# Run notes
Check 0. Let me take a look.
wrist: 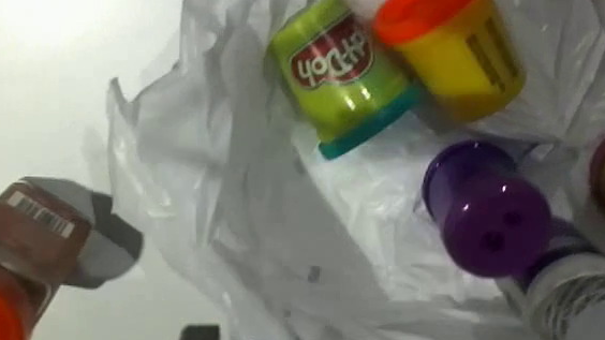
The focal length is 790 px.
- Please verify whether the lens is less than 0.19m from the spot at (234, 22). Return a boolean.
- False
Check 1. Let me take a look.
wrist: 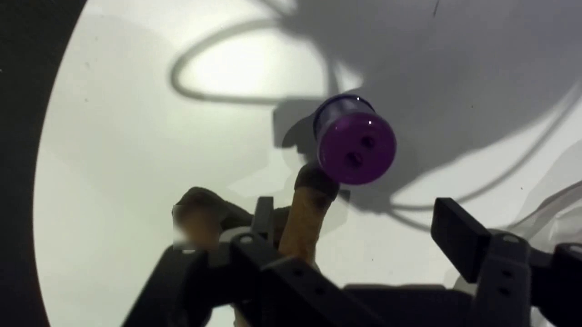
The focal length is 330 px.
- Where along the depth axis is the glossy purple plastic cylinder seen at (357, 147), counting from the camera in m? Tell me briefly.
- Somewhere near 0.183m.
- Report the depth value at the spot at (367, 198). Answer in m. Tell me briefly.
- Depth: 0.264m.
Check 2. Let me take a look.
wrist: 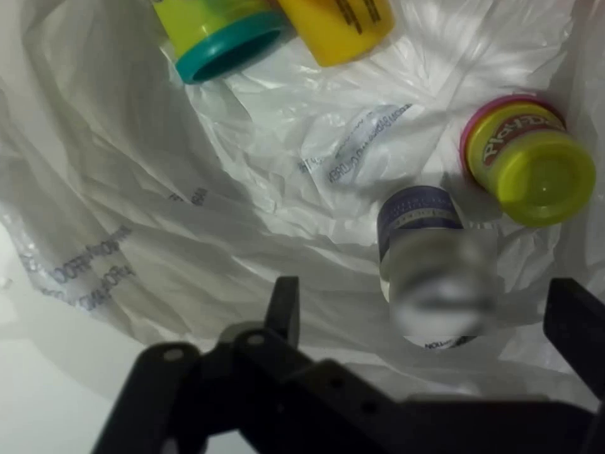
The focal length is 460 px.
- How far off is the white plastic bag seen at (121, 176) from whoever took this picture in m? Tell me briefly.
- About 0.222m.
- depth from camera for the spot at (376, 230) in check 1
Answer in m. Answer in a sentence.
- That's 0.275m.
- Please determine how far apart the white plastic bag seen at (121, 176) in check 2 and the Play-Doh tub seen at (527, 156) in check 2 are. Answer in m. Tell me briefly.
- Straight line: 0.178m.
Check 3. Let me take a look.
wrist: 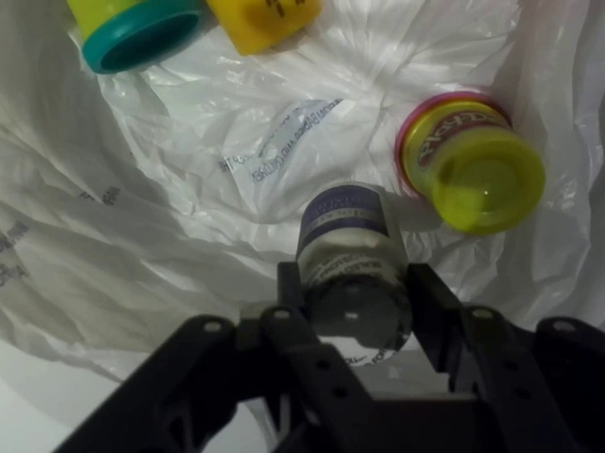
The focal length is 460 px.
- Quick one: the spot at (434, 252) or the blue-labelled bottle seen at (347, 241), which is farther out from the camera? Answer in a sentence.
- I think the spot at (434, 252).
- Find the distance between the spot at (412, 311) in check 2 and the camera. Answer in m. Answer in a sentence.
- I'd estimate 0.176m.
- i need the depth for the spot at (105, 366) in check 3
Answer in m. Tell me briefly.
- About 0.156m from the camera.
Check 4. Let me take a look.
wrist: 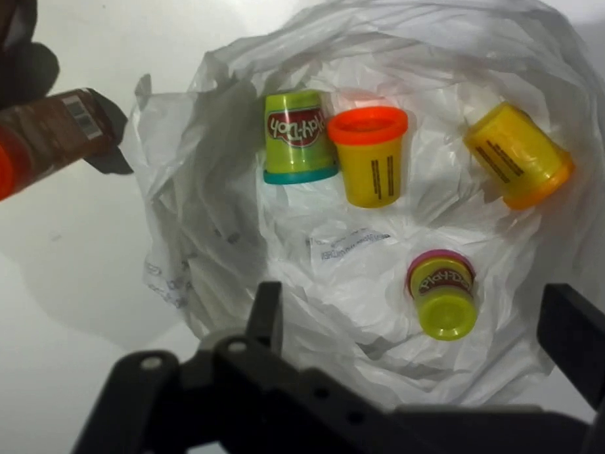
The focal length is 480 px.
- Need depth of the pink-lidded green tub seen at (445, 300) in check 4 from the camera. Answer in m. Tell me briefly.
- 0.320m, roughly.
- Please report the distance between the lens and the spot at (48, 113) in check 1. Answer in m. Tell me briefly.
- 0.240m, roughly.
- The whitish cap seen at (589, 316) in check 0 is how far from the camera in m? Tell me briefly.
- Somewhere near 0.309m.
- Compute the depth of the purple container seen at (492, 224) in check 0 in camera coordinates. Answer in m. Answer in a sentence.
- That's 0.327m.
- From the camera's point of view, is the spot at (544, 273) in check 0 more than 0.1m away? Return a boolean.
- True
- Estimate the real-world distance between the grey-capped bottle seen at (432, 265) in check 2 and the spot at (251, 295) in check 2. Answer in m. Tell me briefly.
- Around 0.095m, point to point.
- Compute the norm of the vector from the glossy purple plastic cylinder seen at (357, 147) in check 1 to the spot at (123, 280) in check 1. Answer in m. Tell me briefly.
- Roughly 0.248m.
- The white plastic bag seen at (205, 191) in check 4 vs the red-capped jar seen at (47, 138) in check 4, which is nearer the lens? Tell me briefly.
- The red-capped jar, it seems.
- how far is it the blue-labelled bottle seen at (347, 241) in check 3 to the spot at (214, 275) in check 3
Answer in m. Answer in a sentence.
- It's about 0.077m.
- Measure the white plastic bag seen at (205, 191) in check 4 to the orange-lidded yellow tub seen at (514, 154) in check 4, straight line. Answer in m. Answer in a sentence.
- I get 0.210m.
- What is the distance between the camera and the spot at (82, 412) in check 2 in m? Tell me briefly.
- About 0.366m from the camera.
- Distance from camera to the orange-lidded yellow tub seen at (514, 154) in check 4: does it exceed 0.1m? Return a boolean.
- True
